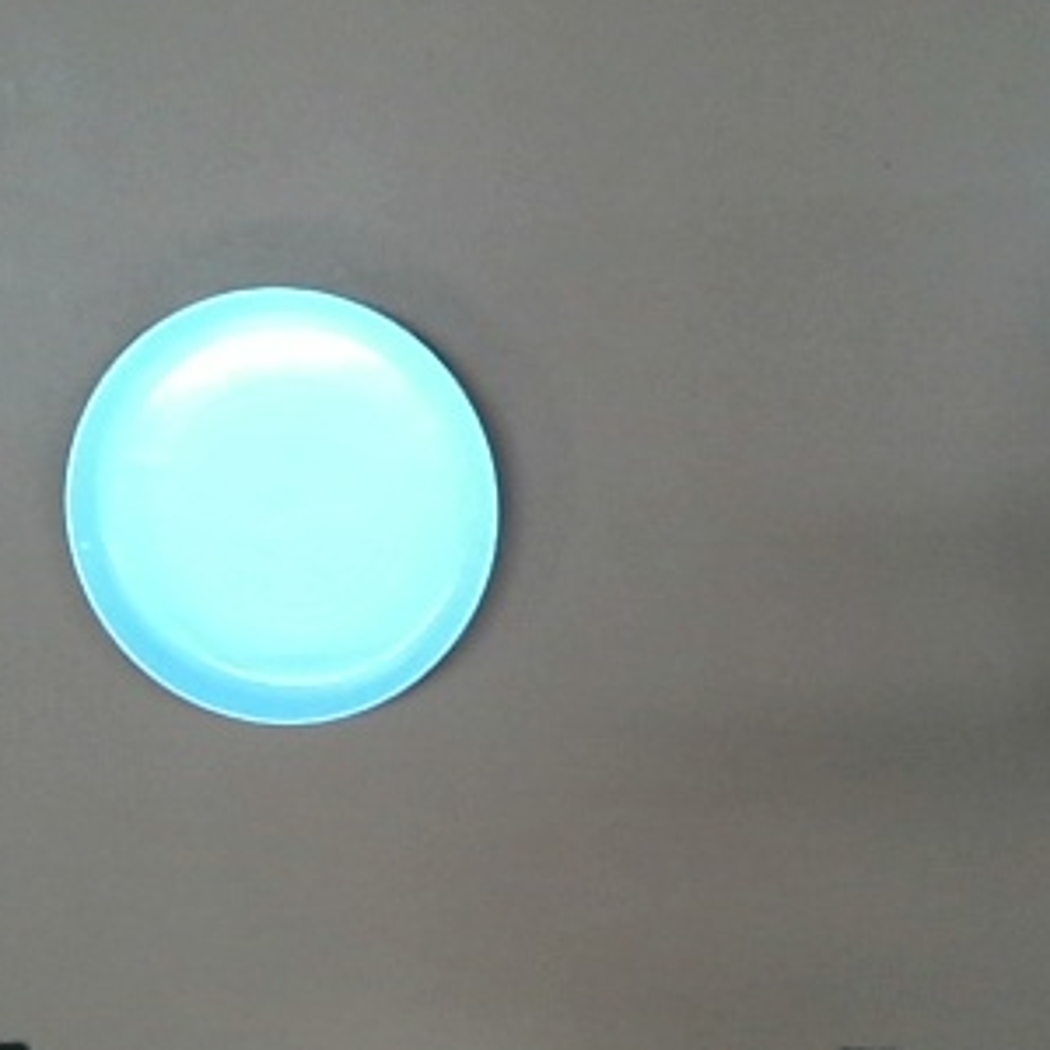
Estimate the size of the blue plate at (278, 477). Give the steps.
Real span ≈ 18.6 cm
Edges: (127, 351), (437, 661)
Apparent span = √((437 - 127)² + (661 - 351)²) = 438 px
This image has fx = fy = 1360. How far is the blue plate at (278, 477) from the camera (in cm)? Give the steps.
Distance = focal length · real span / apparent span = 1360 · 18.6 / 438 = 57.8 cm
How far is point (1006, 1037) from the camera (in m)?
0.62
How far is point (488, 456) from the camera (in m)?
0.57
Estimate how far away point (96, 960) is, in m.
0.63
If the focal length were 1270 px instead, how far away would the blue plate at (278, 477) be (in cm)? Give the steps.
Distance = focal length · real span / apparent span = 1270 · 18.6 / 438 = 53.9 cm
